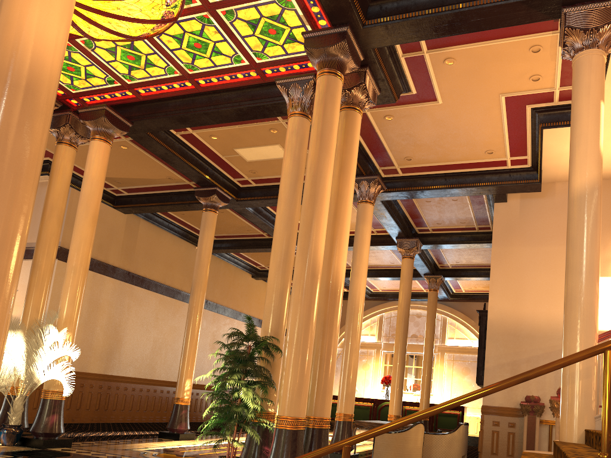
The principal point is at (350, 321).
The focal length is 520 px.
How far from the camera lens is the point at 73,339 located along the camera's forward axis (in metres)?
8.78

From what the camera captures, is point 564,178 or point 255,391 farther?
point 564,178

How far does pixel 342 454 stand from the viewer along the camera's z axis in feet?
12.9

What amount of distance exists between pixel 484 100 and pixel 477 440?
43.0 feet

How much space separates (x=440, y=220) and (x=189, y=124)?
7154 mm

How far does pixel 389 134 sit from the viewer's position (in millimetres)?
9814

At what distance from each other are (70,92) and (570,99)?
8600mm

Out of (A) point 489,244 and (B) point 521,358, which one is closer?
(B) point 521,358

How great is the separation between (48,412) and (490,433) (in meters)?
8.32

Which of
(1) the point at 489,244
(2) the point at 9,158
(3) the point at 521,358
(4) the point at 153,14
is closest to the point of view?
(2) the point at 9,158

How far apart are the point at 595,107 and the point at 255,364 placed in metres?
4.94

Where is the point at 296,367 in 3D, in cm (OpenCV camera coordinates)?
(-58, 55, 618)

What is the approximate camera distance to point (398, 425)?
382cm

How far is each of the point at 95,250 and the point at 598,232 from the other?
1262cm

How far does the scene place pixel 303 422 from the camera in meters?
6.18

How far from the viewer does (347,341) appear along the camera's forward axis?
416 inches

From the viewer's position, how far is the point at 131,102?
30.7ft

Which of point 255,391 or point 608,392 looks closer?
point 608,392

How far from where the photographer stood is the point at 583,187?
5737mm

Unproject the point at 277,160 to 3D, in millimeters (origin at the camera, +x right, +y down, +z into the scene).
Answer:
(-1545, -3506, 11314)

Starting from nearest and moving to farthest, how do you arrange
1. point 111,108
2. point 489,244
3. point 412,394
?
point 111,108
point 489,244
point 412,394

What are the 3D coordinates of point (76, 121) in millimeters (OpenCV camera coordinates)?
(-4983, -3649, 9487)

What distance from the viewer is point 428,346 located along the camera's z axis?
59.8 feet
